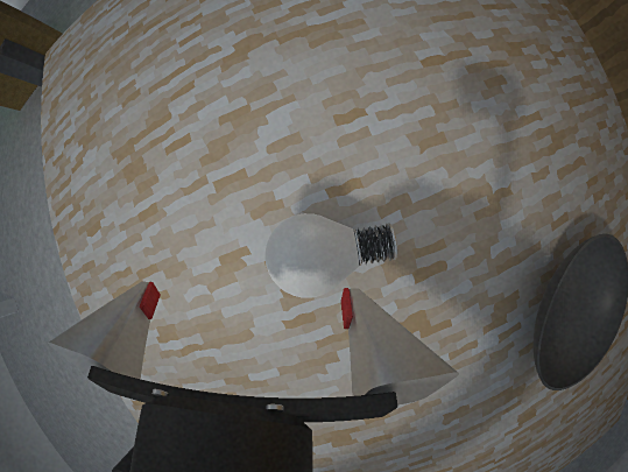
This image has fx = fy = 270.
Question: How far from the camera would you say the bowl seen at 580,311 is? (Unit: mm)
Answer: 189 millimetres

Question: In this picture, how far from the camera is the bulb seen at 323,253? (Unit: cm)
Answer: 15.7 centimetres

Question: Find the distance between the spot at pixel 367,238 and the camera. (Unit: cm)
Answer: 17.2 centimetres

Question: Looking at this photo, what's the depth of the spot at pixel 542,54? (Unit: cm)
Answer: 17.1 centimetres

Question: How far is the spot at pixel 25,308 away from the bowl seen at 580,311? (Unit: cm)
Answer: 300.4 centimetres

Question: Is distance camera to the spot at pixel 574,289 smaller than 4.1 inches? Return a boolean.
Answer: false

